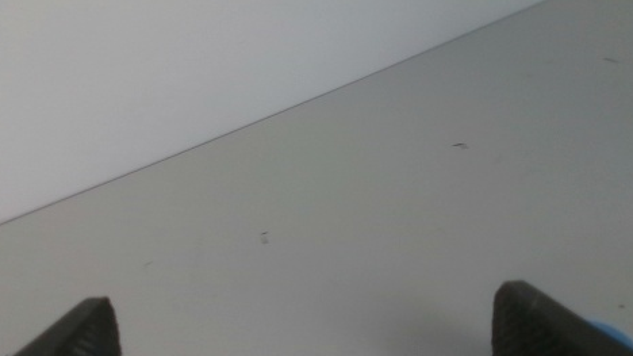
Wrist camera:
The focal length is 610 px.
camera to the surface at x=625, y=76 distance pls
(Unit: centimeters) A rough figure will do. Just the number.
67
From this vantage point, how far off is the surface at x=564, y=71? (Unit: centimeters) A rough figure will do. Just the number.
68
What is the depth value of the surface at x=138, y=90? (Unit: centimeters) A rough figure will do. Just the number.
57
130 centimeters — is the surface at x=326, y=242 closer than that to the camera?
Yes.
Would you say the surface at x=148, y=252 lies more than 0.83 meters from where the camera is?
No.
